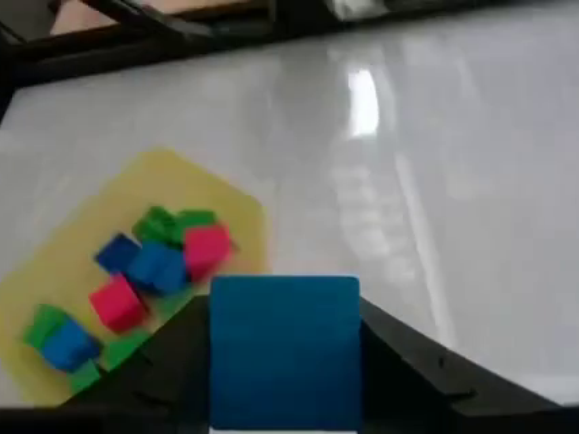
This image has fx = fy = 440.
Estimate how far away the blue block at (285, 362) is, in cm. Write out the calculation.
Physical span ≈ 2.9 cm
Edges: (285, 277), (285, 429)
Span in the image = 429 - 277 = 152 px
Depth = focal length × physical span / span in the image = 440 × 2.9 / 152 = 8.4 cm
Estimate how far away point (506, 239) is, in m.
0.305
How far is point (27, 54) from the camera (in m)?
0.527
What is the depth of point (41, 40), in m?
0.533
